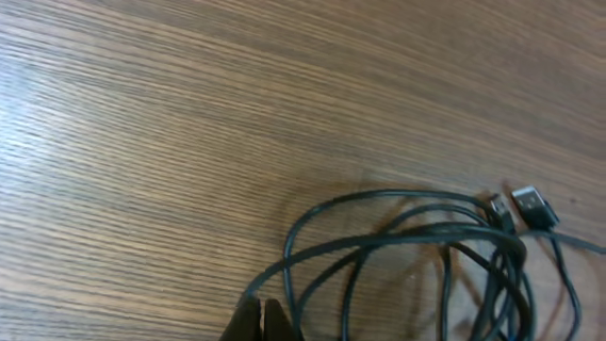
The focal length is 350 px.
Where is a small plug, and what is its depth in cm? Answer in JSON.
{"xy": [536, 211], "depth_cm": 21.3}
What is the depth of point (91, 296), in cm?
15.6
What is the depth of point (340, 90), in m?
0.18
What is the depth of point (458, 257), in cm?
20.7
